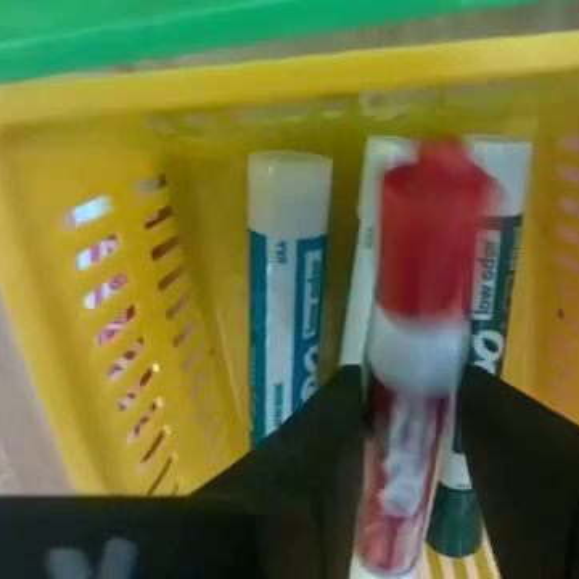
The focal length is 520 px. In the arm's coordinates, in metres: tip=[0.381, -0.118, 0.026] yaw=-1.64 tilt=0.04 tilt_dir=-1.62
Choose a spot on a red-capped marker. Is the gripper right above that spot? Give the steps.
Red-capped marker: at (410, 322)
Going straight down, the gripper lands at: (410, 381)
Error right in the image ≈ -0.003 m
Error up in the image ≈ 0.022 m
Image right, in the arm's axes = (cos(yaw), sin(yaw)) = (cos(-1.64), sin(-1.64)) = (-0.069, -0.998)
Image up, in the arm's axes = (-sin(yaw), cos(yaw)) = (0.998, -0.069)
Move = error right × image right + error up × image up = -0.003 × (-0.069, -0.998) + 0.022 × (0.998, -0.069) = (0.022, 0.001) m
Target = tip + move = (0.381, -0.118) + (0.022, 0.001) = (0.403, -0.117) m
Length of the move = √(0.022² + 0.001²) = 0.022 m
Lined up (within 0.02 m)? 0.022 ≥ 0.02, so no
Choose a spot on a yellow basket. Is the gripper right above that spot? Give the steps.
Yellow basket: at (39, 306)
Going straight down, the gripper lands at: (410, 381)
Error right in the image ≈ -0.059 m
Error up in the image ≈ 0.027 m
Image right, in the arm's axes = (cos(yaw), sin(yaw)) = (cos(-1.64), sin(-1.64)) = (-0.069, -0.998)
Image up, in the arm's axes = (-sin(yaw), cos(yaw)) = (0.998, -0.069)
Move = error right × image right + error up × image up = -0.059 × (-0.069, -0.998) + 0.027 × (0.998, -0.069) = (0.031, 0.057) m
Target = tip + move = (0.381, -0.118) + (0.031, 0.057) = (0.412, -0.061) m
Length of the move = √(0.031² + 0.057²) = 0.065 m
Lined up (within 0.02 m)? 0.065 ≥ 0.02, so no
